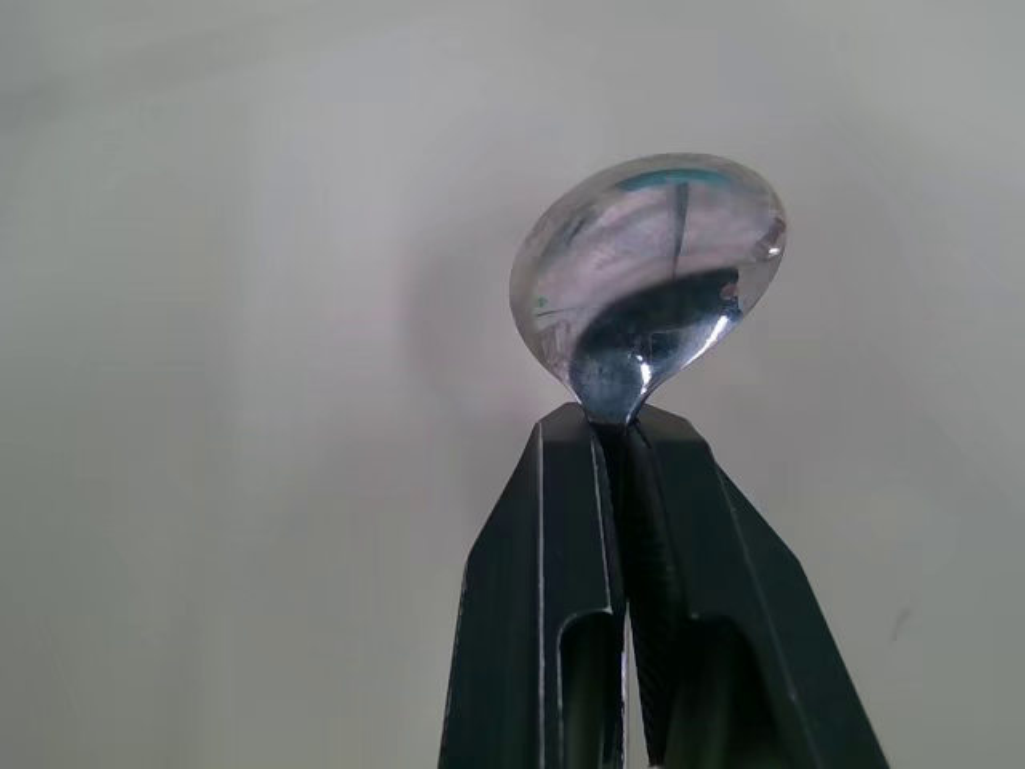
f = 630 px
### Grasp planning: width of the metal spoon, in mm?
approx. 46 mm

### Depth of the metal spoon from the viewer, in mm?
approx. 91 mm

